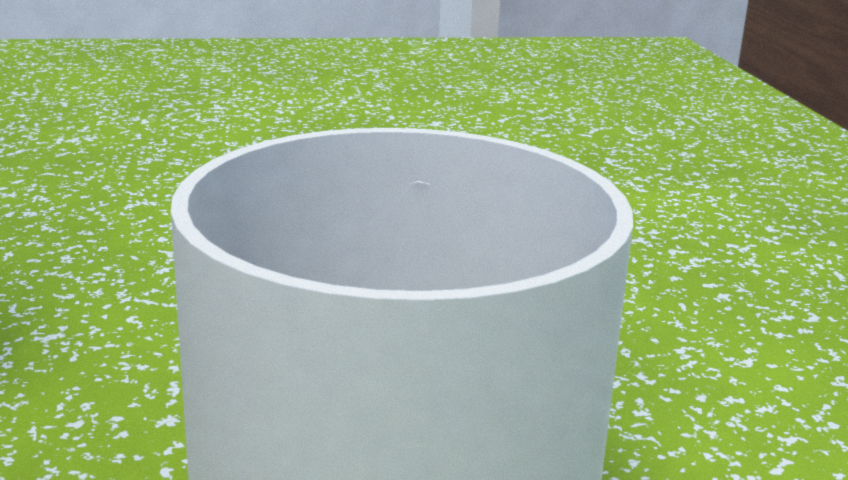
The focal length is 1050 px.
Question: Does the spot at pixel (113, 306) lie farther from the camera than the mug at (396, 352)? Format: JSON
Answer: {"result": true}

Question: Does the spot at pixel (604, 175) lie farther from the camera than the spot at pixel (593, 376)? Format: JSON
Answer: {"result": true}

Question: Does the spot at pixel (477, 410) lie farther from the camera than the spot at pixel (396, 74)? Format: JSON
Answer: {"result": false}

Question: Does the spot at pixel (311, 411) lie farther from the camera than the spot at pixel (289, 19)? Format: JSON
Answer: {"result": false}

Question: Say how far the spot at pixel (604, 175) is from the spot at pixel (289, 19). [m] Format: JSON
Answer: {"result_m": 2.009}

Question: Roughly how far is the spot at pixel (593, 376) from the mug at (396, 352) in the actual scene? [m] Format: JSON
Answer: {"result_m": 0.043}

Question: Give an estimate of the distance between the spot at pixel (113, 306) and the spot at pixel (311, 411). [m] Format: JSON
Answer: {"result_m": 0.182}

